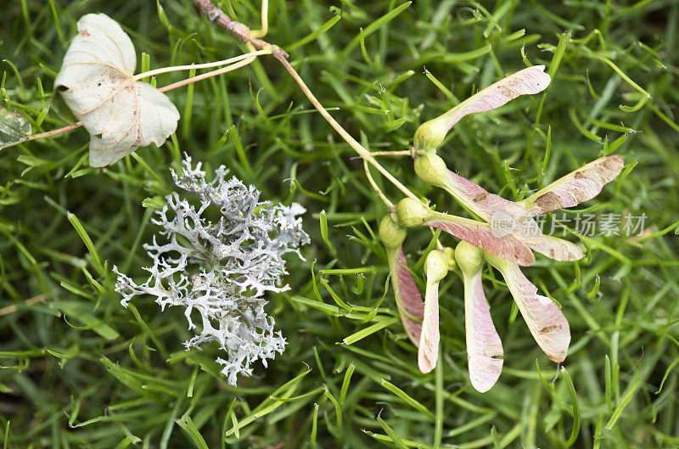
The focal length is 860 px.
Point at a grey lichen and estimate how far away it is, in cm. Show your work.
Position in the image: (221, 264)
Endpoints: (200, 164), (234, 384)
Size in the image = sqrt((234 - 200)^2 + (384 - 164)^2) = 223 px
True size ≈ 6.3 cm
Depth = focal length * true size / size in the image = 860 * 6.3 / 223 = 24.3 cm
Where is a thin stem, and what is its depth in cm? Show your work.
Position in the image: (340, 128)
Endpoints: (272, 52), (418, 201)
Size in the image = sqrt((418 - 272)^2 + (201 - 52)^2) = 209 px
True size ≈ 6.1 cm
Depth = focal length * true size / size in the image = 860 * 6.1 / 209 = 25.1 cm
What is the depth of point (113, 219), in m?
0.283
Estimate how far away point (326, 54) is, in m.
0.281
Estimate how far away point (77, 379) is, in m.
0.283
